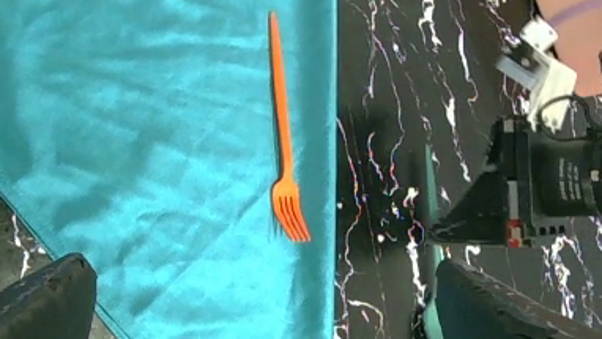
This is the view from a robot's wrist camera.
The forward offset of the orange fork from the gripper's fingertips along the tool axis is 21 centimetres.
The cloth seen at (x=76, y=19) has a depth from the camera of 39 centimetres.
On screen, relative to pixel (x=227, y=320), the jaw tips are higher.
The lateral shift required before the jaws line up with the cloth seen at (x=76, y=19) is 13 centimetres to the left.
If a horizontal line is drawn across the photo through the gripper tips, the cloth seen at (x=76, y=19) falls above it.
